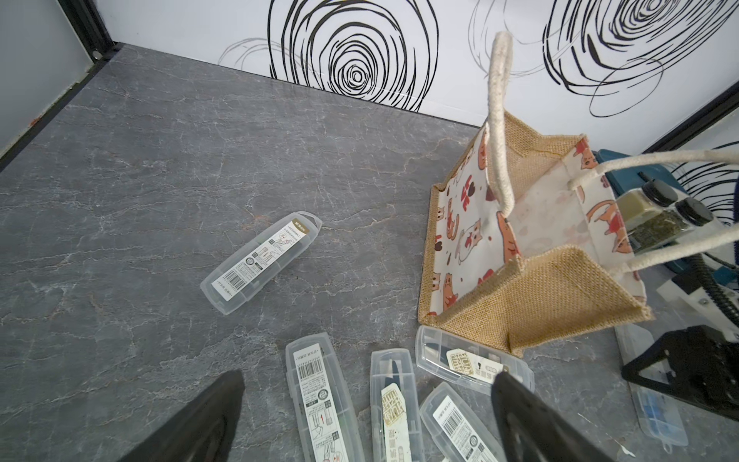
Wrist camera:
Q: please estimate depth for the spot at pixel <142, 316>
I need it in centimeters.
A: 24
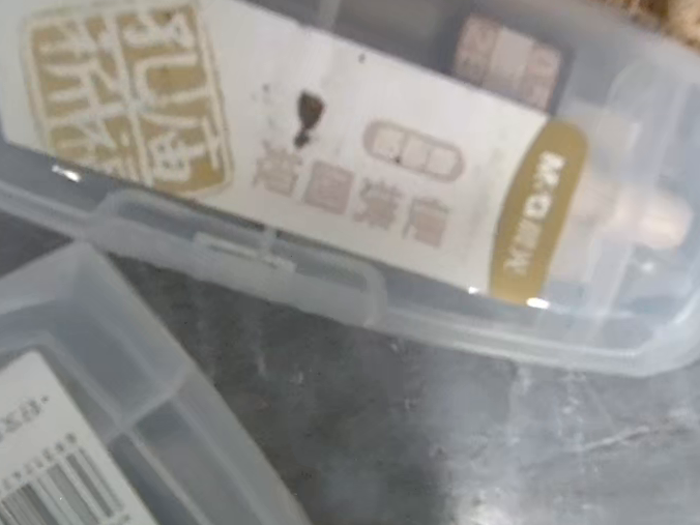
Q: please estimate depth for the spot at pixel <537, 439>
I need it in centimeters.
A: 12
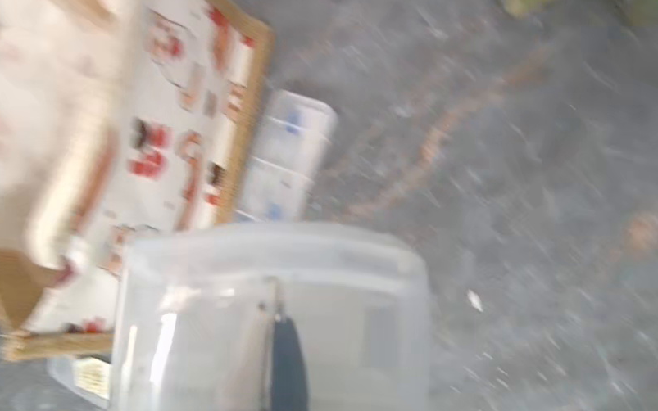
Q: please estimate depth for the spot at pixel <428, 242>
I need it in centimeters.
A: 33
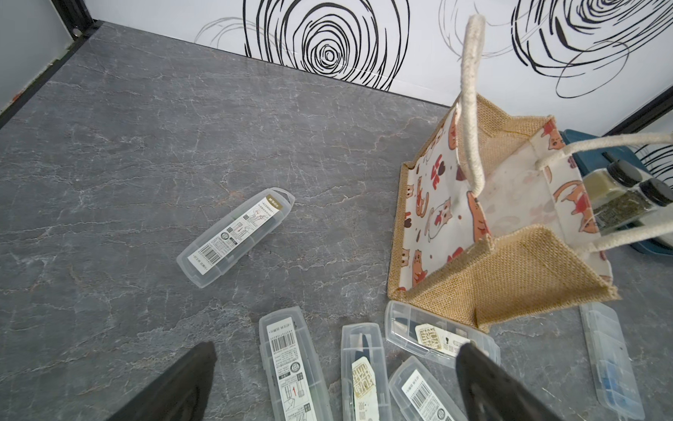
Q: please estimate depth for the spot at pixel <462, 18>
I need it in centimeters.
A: 46
